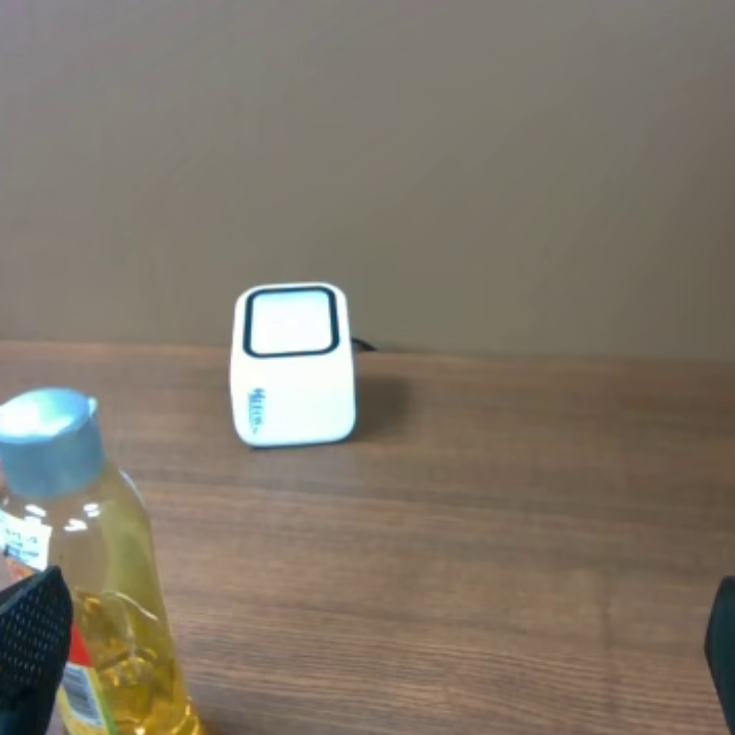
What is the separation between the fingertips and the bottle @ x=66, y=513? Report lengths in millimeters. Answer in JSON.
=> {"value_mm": 151}
